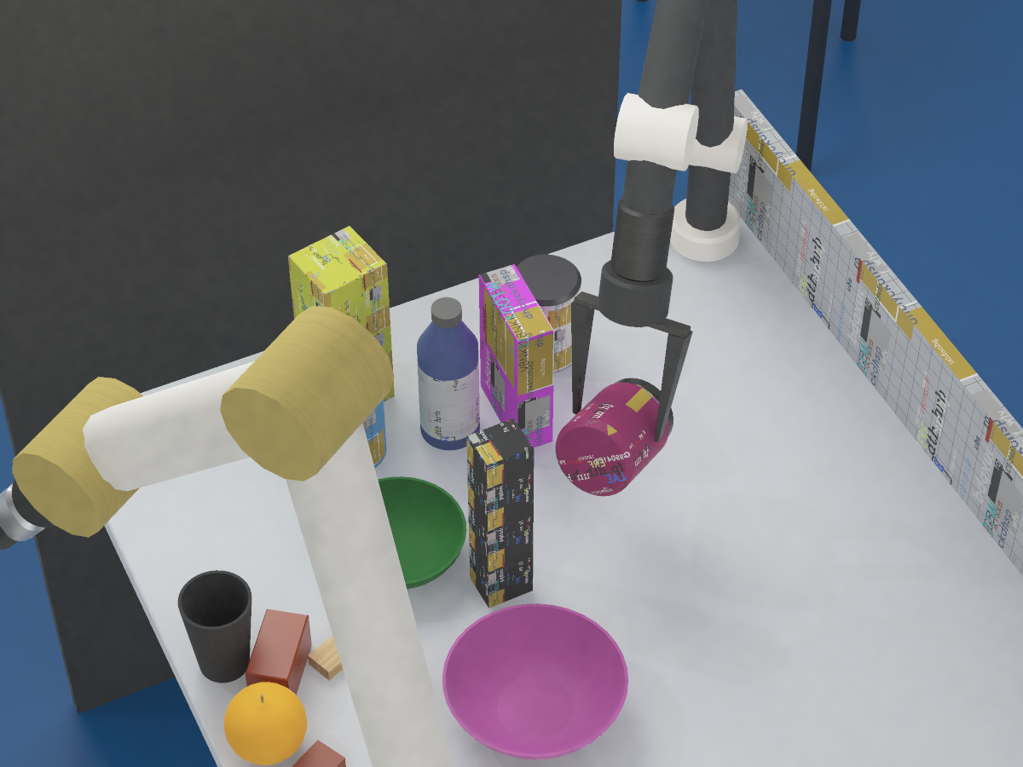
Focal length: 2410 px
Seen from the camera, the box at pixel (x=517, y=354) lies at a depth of 2.34 metres.
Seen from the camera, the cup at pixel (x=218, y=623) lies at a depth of 2.26 metres.
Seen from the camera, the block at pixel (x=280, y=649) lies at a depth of 2.22 metres.
